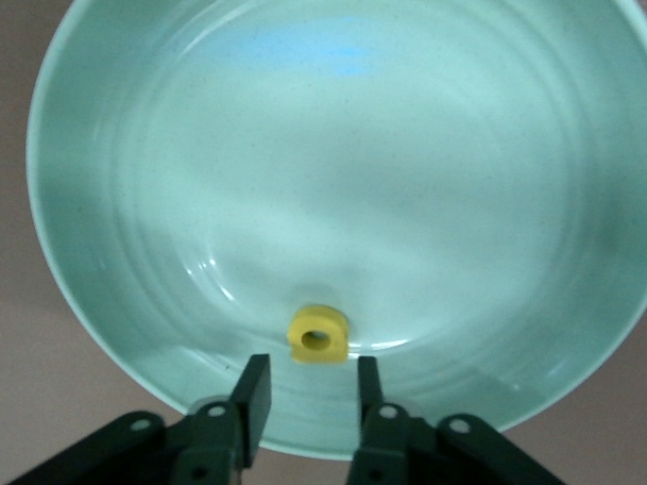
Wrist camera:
Q1. How far is the round glossy pale mint-green plate seen at column 430, row 155 laterally from where the fingertips are? Measure in cm.
A1. Estimate: 4.0 cm to the right.

Q2. What's the depth of the round glossy pale mint-green plate seen at column 430, row 155 in this frame? Measure in cm.
A2. I'd estimate 13.6 cm.

Q3. Compute the up-down displacement of the round glossy pale mint-green plate seen at column 430, row 155 from the gripper's pointing axis in the gripper's own frame. Measure in cm.
A3. Should be 8.7 cm up.

